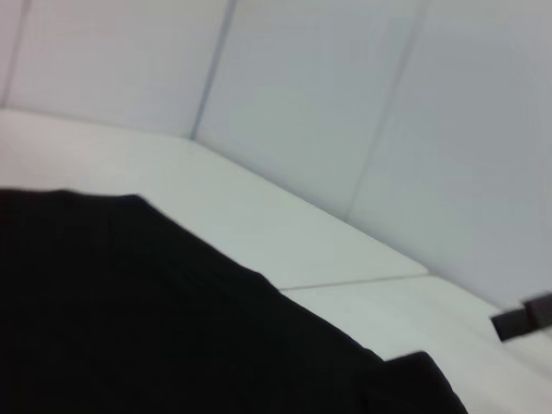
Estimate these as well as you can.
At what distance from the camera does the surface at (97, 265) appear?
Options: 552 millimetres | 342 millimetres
552 millimetres
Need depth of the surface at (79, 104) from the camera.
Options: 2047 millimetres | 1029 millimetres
1029 millimetres
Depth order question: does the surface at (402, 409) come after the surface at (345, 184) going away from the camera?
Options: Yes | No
No
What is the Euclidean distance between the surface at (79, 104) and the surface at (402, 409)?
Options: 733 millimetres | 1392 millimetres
733 millimetres
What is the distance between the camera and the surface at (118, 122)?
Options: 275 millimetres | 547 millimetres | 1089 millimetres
1089 millimetres
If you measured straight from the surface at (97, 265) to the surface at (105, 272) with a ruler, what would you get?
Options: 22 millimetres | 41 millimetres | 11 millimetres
11 millimetres
